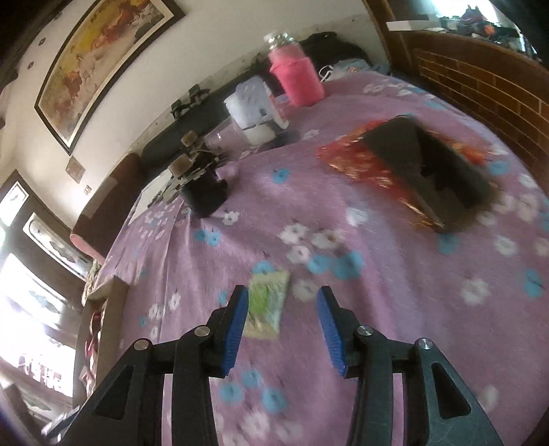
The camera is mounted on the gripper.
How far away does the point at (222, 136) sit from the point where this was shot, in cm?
Approximately 37.7 cm

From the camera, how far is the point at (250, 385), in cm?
Approximately 13.2 cm

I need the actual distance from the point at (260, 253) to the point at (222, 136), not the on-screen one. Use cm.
Approximately 29.1 cm

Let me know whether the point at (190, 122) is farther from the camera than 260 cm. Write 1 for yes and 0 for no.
0

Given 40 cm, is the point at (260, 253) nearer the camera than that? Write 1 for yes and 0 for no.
1

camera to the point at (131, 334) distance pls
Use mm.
Approximately 236 mm

